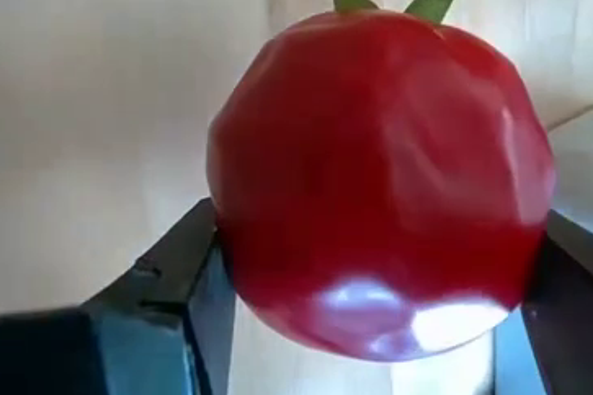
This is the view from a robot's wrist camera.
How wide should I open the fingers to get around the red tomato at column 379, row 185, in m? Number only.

0.057

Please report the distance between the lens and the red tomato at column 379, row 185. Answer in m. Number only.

0.074

